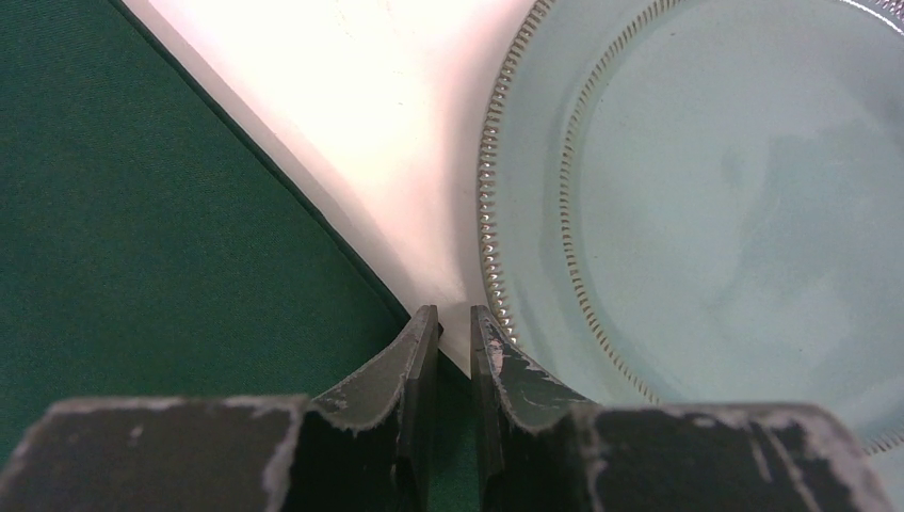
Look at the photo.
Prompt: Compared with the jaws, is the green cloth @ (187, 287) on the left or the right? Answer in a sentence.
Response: Relative to my fingers, the green cloth is on my left.

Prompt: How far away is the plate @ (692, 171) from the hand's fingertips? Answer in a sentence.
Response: The Euclidean distance from the gripper fingertips to the plate is 92mm.

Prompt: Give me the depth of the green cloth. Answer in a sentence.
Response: The photo places the green cloth at a depth of 134mm.

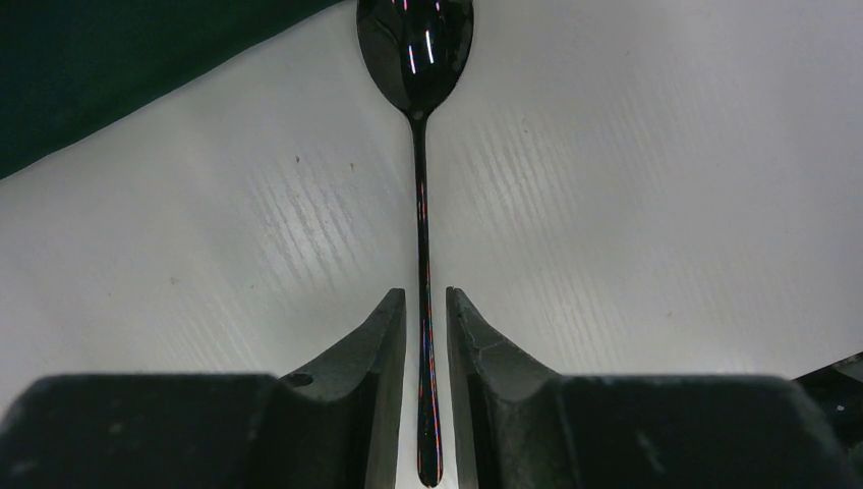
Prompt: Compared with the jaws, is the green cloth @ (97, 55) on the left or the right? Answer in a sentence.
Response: Relative to my fingers, the green cloth is on my left.

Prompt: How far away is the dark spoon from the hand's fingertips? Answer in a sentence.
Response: The Euclidean distance from the gripper fingertips to the dark spoon is 87mm.

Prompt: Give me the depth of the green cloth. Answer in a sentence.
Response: The photo places the green cloth at a depth of 147mm.

